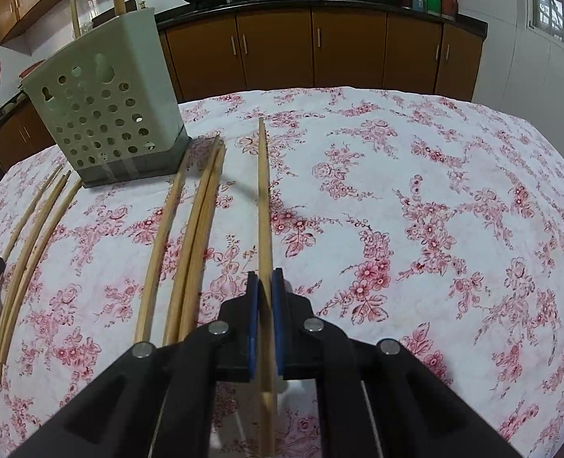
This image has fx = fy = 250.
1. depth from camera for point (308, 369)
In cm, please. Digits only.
6.9
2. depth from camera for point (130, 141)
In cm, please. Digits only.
16.9
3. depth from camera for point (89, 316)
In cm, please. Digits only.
11.7
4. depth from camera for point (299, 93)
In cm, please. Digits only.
28.4
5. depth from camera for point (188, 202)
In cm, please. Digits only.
17.4
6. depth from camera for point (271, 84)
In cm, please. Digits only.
118.9
